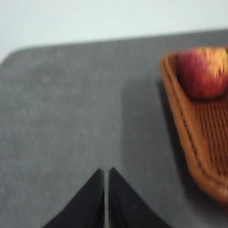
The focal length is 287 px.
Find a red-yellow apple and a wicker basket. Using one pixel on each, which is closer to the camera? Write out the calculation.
Red-yellow apple: at (205, 72), depth ~ 37.3 cm
Wicker basket: at (197, 139), depth ~ 26.1 cm
Comparison: 26.1 < 37.3
Closer to the camera: wicker basket
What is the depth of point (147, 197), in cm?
28.6
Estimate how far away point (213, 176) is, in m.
0.216
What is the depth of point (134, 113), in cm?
42.1
